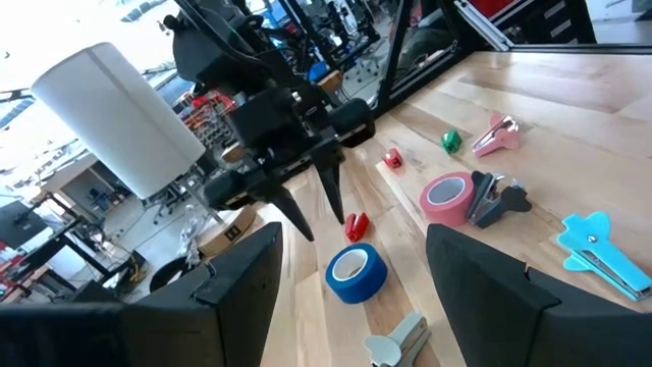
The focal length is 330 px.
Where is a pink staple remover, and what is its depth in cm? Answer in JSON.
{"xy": [499, 138], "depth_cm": 38.0}
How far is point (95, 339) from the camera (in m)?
0.034
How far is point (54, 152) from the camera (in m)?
3.877
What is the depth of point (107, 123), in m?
0.549
